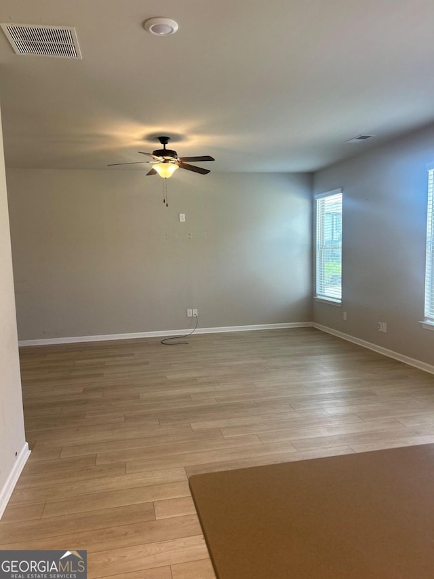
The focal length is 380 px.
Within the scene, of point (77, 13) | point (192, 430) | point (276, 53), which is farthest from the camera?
point (192, 430)

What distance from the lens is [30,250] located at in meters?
5.56

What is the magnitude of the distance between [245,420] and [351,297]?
10.1 feet

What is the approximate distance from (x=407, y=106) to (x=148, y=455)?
11.6 feet

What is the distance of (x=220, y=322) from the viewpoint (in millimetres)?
6273

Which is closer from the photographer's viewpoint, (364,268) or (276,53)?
(276,53)

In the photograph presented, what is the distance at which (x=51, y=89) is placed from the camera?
9.20 feet

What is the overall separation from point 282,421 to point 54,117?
326 centimetres

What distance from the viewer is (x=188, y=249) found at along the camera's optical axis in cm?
604

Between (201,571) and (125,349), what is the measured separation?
3.89m

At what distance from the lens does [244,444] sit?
2654mm

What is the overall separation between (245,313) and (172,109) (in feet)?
12.3

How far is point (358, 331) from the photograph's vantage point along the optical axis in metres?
5.31

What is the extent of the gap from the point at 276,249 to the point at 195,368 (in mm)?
2848

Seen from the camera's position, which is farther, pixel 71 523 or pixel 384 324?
pixel 384 324

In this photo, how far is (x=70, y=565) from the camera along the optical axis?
5.48ft

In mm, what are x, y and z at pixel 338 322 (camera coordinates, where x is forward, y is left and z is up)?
(5820, -1855, -499)

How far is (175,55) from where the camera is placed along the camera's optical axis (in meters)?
2.35

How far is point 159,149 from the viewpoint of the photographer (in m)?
4.50

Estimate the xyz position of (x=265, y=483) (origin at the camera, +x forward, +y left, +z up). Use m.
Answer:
(2.16, -0.28, -1.11)

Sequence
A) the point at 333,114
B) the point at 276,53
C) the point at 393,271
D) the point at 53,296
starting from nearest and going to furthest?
the point at 276,53
the point at 333,114
the point at 393,271
the point at 53,296

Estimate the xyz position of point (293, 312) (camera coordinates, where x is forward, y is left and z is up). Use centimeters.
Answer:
(655, -133, -40)

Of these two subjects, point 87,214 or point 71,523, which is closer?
point 71,523
